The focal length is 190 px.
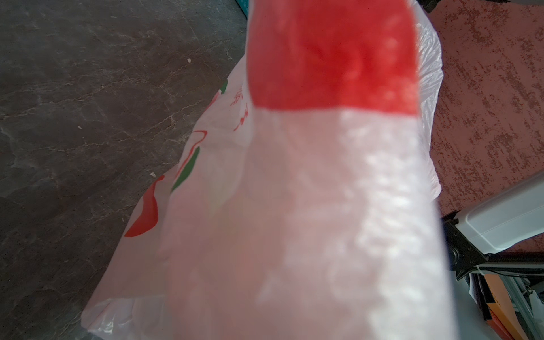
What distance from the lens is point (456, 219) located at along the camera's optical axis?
0.931 ft

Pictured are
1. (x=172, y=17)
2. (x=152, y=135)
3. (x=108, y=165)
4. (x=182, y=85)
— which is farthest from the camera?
(x=172, y=17)

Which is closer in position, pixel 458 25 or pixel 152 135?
pixel 152 135

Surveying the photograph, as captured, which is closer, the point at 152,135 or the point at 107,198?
the point at 107,198

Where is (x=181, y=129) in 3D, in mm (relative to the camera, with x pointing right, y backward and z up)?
(-118, -255, 49)

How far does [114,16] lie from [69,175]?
21.1 cm

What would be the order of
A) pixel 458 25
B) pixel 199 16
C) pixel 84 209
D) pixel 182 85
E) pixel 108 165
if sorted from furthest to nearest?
pixel 458 25 > pixel 199 16 > pixel 182 85 > pixel 108 165 > pixel 84 209

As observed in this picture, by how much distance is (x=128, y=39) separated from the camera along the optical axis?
255mm

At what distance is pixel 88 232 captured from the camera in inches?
6.87

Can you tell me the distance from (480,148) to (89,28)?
795mm

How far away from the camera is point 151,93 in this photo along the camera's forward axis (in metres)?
0.248

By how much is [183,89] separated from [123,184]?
0.148 metres

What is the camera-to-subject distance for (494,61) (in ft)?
1.368

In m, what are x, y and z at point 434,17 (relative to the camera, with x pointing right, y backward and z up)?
(0.393, -0.455, 0.336)

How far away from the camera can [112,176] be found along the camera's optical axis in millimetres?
198

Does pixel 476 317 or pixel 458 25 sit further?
pixel 476 317

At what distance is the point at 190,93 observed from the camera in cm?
28.0

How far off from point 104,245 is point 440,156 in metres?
0.734

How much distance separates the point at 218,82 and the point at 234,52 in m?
0.087

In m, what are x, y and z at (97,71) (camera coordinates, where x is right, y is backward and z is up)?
(-0.200, -0.222, 0.106)

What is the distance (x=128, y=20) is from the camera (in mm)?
264

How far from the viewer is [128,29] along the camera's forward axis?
26.0cm

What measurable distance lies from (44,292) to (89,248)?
0.118 ft
